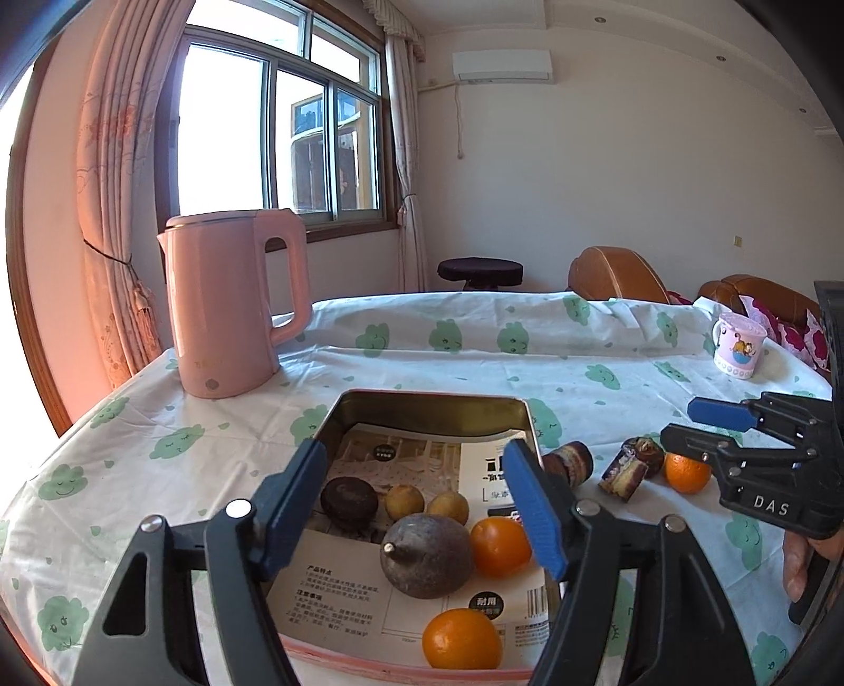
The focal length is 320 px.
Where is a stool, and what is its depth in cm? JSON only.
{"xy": [479, 272], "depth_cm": 197.2}
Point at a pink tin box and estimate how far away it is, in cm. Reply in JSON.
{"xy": [432, 408], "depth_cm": 25.6}
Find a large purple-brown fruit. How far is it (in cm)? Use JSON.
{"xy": [424, 556], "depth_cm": 12.8}
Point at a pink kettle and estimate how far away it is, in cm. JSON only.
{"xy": [227, 306], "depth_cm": 31.3}
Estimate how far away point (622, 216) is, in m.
1.884
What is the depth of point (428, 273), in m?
2.403
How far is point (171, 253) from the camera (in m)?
0.268
